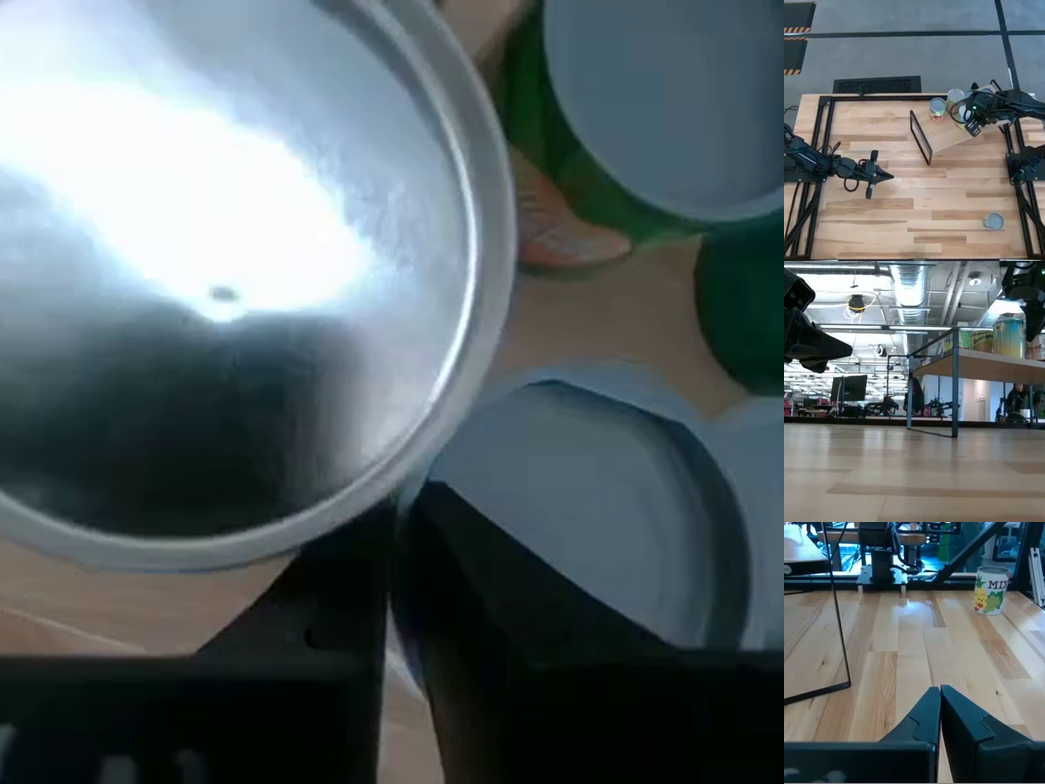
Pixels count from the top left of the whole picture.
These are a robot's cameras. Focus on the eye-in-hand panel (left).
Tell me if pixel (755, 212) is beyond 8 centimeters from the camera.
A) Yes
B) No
A)
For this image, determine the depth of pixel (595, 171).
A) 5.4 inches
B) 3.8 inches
A)
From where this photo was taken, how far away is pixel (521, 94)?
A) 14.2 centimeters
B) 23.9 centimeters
A)
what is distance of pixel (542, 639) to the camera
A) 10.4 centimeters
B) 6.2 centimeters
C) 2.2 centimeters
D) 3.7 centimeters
B)
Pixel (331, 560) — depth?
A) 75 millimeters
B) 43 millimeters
A)
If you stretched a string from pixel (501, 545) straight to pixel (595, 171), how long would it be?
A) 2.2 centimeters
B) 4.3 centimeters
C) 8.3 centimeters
C)
